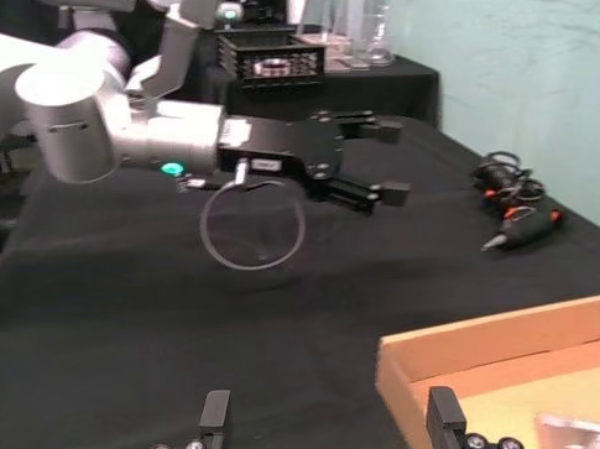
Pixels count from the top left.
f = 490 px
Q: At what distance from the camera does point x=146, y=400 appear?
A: 0.305 meters
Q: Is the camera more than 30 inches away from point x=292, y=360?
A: No
